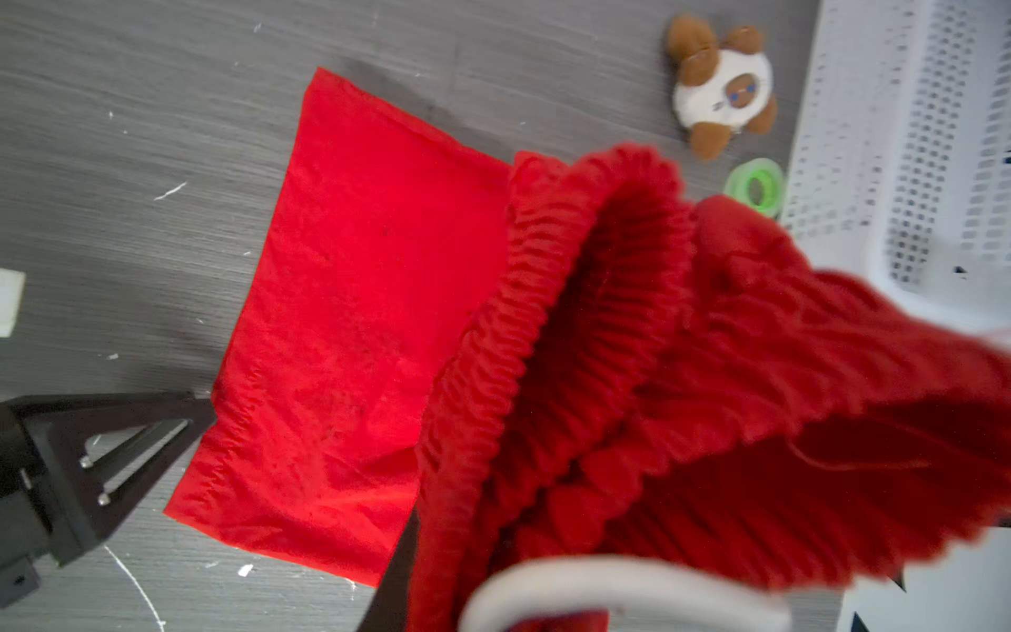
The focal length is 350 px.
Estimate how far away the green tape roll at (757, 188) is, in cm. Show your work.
Real size ≈ 5.1 cm
Edges: (733, 169), (783, 196)
Size in pixels = √((783 - 733)² + (196 - 169)²) = 57 px
Distance = focal length × real size / size in pixels = 350 × 5.1 / 57 = 31.3 cm
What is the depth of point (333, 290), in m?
0.254
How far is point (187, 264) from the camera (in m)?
0.254
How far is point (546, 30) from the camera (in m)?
0.279
